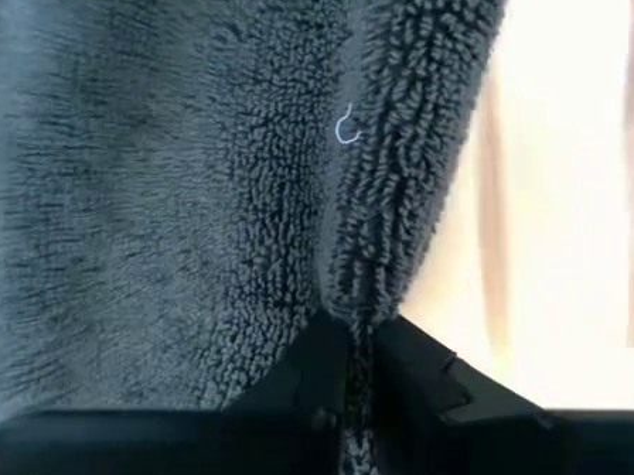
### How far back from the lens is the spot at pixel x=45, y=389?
The depth is 13 cm.

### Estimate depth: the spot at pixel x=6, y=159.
The depth is 13 cm.

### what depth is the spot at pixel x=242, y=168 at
The spot at pixel x=242, y=168 sits about 12 cm away.

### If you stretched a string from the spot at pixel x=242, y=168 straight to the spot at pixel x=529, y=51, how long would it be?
That's roughly 9 cm.

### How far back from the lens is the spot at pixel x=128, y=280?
Roughly 13 cm from the viewpoint.

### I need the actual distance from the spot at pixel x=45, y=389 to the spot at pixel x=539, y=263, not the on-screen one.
Looks like 16 cm.

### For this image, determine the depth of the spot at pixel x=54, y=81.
12 cm, roughly.

